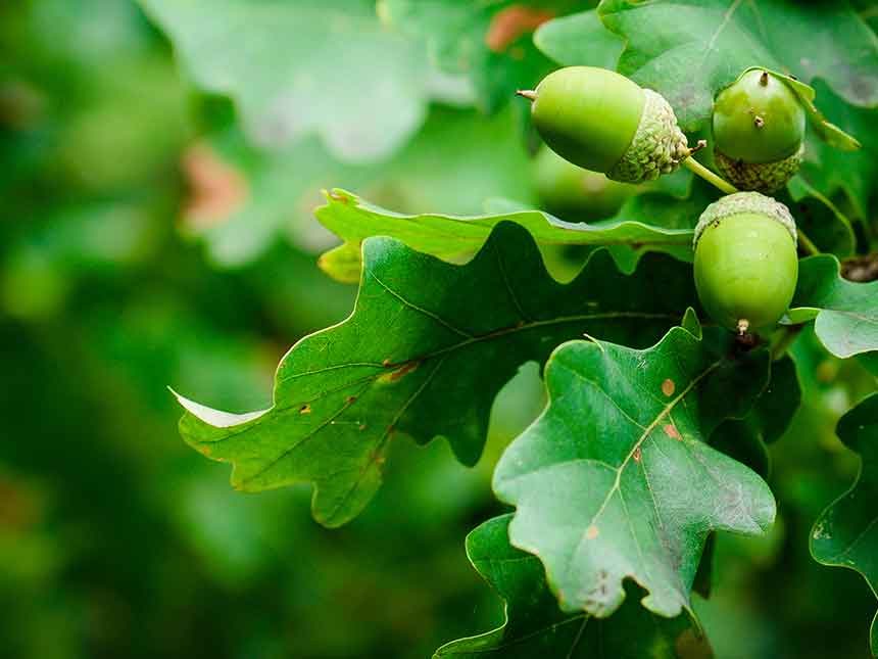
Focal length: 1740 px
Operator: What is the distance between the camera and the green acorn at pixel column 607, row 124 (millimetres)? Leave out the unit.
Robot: 261
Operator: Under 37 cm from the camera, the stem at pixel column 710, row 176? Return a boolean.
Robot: True
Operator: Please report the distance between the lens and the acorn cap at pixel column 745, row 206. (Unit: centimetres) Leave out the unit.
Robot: 27.3
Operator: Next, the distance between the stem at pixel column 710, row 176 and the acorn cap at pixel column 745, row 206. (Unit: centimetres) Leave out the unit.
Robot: 0.8
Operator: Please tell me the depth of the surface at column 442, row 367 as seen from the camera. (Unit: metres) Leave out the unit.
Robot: 0.293
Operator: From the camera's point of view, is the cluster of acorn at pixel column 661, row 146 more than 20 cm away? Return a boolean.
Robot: True
